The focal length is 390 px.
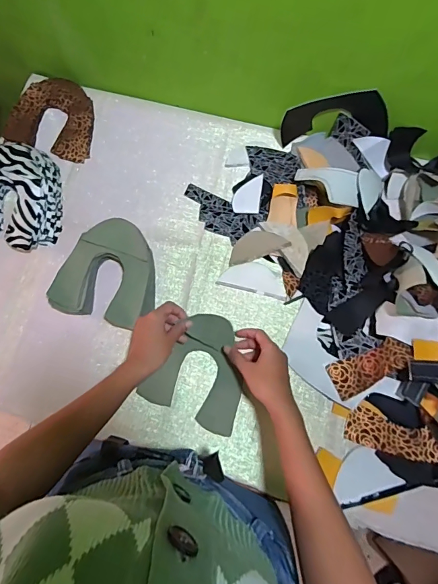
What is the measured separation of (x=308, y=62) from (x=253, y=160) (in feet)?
0.641

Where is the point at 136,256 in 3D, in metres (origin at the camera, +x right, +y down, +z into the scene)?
(-0.134, -0.060, 0.626)

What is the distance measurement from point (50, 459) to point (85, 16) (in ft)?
2.061

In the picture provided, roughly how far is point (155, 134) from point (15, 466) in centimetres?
56.2

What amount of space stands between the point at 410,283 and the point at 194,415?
0.369 meters

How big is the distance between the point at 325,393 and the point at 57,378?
1.363 ft

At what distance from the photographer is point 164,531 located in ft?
0.930

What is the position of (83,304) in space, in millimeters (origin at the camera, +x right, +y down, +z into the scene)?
(-223, 17, 636)

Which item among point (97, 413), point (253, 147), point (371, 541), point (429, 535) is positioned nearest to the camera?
point (97, 413)

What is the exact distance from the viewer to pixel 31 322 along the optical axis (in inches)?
25.03

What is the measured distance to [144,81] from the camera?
0.685 metres

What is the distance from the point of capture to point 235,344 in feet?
2.134

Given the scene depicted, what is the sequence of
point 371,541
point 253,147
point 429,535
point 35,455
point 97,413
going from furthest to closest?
point 371,541 → point 253,147 → point 429,535 → point 97,413 → point 35,455

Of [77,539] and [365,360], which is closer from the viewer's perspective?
[77,539]

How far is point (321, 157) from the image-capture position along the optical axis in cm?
72.0

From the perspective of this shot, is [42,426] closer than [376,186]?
Yes

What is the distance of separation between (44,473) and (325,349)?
43.4 cm

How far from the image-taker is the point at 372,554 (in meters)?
1.330

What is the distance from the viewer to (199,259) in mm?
683

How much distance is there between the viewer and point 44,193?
626 millimetres

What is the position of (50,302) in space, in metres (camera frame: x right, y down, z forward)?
(-0.273, 0.014, 0.617)

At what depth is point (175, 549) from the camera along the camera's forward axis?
10.90 inches

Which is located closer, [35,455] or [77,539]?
[77,539]
